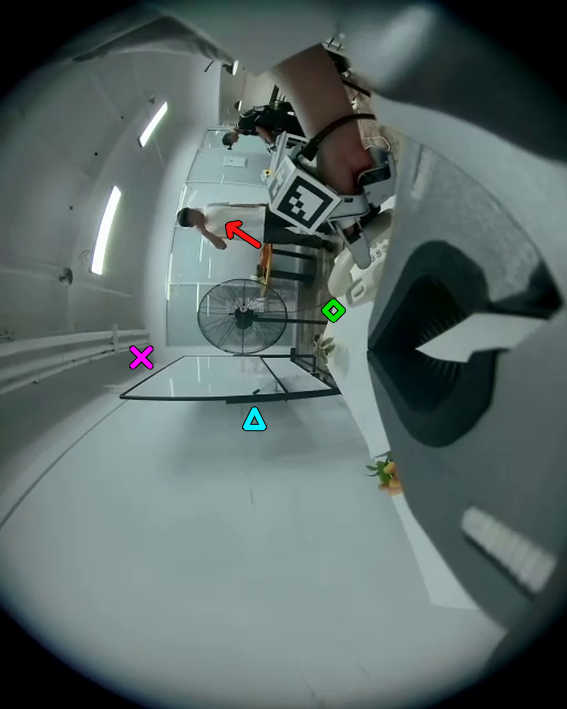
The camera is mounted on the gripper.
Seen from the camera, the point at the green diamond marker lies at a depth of 0.6m.
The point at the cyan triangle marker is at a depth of 1.1m.
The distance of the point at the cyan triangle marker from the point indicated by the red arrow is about 1.8m.
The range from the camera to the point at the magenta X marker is 2.4m.
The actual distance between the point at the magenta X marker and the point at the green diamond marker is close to 3.3m.
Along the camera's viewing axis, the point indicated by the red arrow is 1.4m out.
